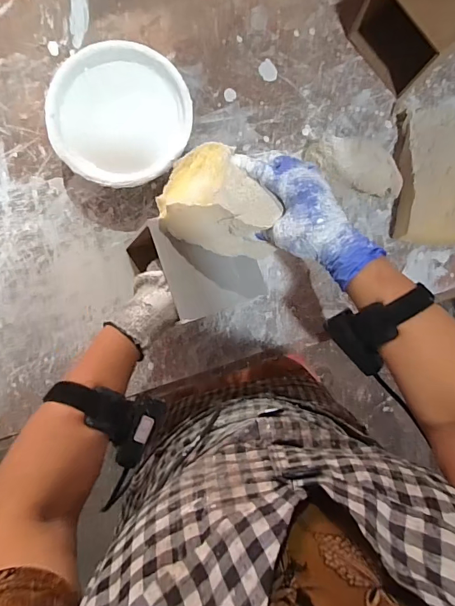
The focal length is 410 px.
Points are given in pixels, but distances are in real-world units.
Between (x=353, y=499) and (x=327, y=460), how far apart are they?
4.9cm

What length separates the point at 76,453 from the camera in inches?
13.53

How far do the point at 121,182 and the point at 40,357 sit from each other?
26.0cm

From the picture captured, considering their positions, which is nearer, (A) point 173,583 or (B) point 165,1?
(A) point 173,583

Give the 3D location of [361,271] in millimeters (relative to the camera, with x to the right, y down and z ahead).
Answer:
(123, -29, 376)

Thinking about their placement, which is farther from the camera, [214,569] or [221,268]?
[221,268]

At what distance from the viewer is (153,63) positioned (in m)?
0.504

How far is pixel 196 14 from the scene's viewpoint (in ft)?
1.835

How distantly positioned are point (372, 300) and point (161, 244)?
0.212 metres

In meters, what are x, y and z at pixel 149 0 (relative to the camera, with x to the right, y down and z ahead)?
(-0.106, -0.412, 0.558)

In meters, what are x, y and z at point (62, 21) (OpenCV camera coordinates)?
(-0.224, -0.382, 0.557)

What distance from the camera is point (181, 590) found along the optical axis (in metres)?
0.203

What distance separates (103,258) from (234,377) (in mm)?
628

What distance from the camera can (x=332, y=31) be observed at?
56.3 cm

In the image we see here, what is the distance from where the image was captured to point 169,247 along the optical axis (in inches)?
16.59

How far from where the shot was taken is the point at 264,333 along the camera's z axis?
56.5cm

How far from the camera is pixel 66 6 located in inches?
21.90

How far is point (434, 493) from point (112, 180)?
1.503 ft

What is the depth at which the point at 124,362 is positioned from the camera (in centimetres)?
39.9

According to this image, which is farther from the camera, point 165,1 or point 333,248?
point 165,1

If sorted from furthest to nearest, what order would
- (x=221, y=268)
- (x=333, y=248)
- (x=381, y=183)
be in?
1. (x=381, y=183)
2. (x=221, y=268)
3. (x=333, y=248)

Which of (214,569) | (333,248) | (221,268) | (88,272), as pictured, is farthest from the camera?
(88,272)

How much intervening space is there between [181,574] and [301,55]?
606 millimetres
